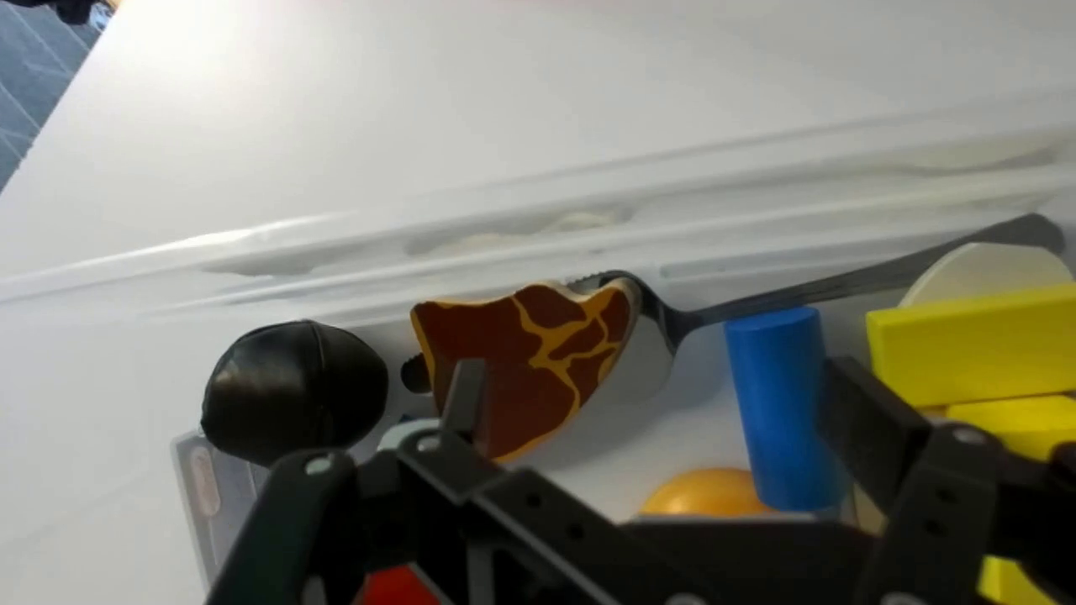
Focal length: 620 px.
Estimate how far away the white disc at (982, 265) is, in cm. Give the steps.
Actual size ≈ 1.6 cm
Opposite edges: (979, 243), (986, 295)
Apparent size = √((986 - 979)² + (295 - 243)²) = 52 px
Distance from the camera = focal length × actual size / apparent size = 620 × 1.6 / 52 = 19.1 cm
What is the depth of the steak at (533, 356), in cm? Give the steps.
Actual size ≈ 5.4 cm
Opposite edges: (522, 288), (546, 437)
Apparent size = √((546 - 522)² + (437 - 288)²) = 151 px
Distance from the camera = focal length × actual size / apparent size = 620 × 5.4 / 151 = 22.2 cm
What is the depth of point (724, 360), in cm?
22.2
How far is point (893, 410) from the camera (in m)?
0.128
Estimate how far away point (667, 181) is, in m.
0.221
